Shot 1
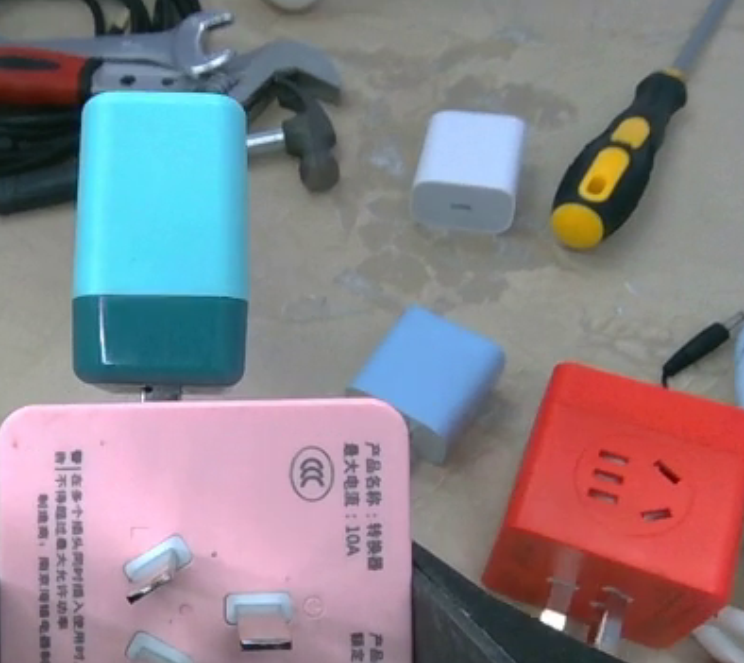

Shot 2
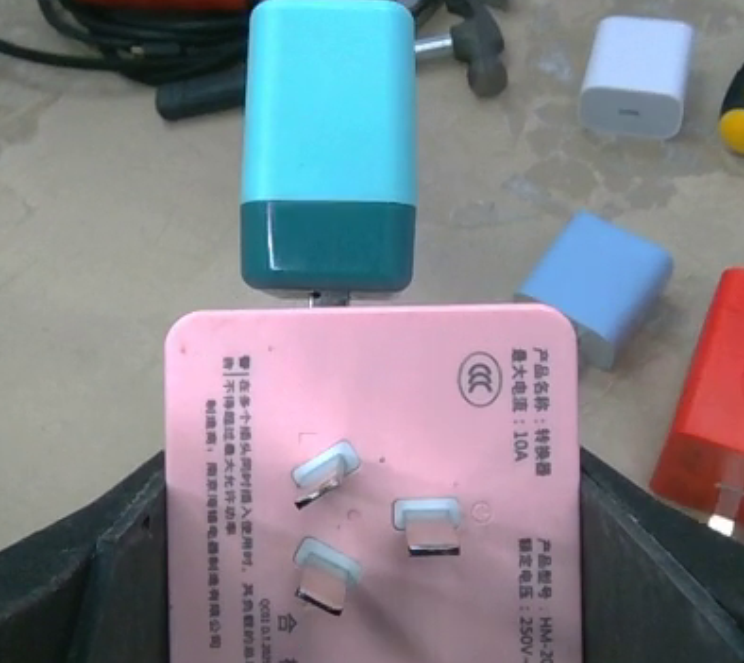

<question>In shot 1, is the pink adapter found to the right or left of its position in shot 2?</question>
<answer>left</answer>
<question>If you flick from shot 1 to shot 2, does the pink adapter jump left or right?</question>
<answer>right</answer>
